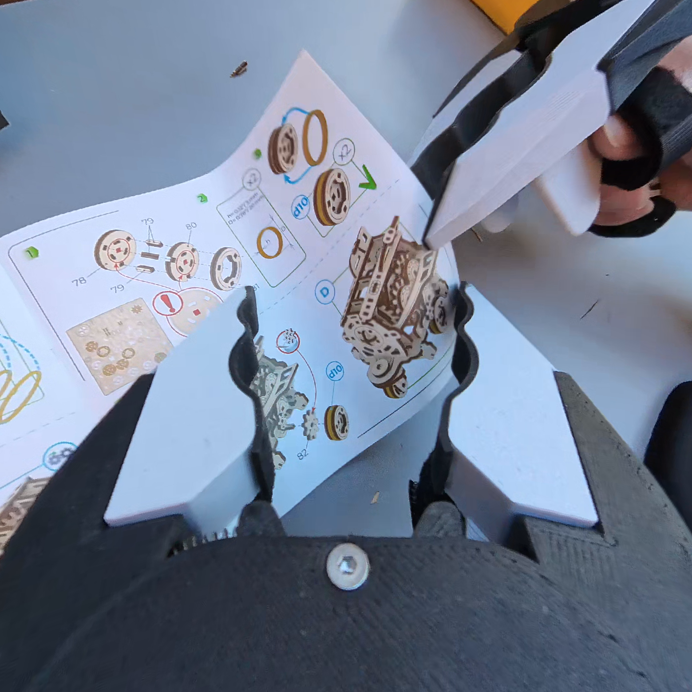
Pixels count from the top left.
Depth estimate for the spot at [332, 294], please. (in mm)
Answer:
145mm
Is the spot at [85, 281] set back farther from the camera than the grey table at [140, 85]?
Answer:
no
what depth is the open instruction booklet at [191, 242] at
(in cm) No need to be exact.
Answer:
15cm
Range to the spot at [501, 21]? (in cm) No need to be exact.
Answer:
26cm
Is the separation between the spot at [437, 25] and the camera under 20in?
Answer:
yes
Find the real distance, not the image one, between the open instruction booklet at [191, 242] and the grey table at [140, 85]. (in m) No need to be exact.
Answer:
0.09m
